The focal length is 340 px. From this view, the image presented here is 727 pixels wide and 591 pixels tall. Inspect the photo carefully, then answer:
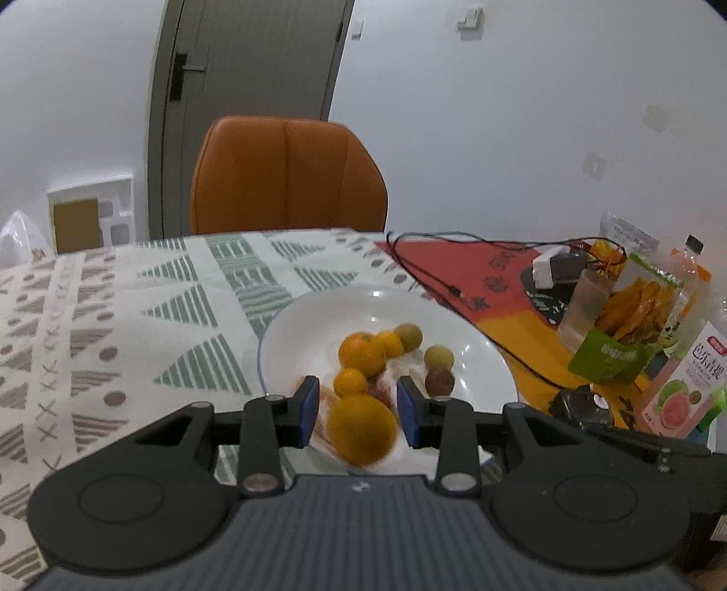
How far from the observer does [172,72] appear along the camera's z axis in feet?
3.40

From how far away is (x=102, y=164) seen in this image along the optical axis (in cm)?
109.3

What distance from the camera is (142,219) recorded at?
133.5 cm

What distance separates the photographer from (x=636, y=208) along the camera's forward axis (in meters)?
0.52

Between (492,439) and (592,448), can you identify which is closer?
(592,448)

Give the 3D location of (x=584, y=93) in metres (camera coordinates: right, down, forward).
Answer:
(0.529, -0.495, 0.546)

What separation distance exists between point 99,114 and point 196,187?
3.644 ft

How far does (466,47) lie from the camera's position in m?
0.79

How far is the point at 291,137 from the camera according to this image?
701 mm

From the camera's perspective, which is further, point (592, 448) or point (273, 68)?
point (273, 68)

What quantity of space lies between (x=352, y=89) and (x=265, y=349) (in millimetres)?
1500

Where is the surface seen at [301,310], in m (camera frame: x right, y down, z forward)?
(-0.050, 0.006, 0.286)

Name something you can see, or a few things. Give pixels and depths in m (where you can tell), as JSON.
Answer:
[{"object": "large orange", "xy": [362, 429], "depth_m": 0.167}, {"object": "orange chair", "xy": [288, 175], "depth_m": 0.722}, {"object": "juice carton", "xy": [681, 387]}, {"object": "green snack bag", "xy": [622, 327], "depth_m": 0.307}]

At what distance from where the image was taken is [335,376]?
0.887 ft

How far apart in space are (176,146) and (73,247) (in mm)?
687

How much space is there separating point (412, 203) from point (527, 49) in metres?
0.68

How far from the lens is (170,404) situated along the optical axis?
0.21 m

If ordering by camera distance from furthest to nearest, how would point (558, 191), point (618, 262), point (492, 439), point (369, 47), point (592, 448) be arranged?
point (369, 47)
point (558, 191)
point (618, 262)
point (492, 439)
point (592, 448)
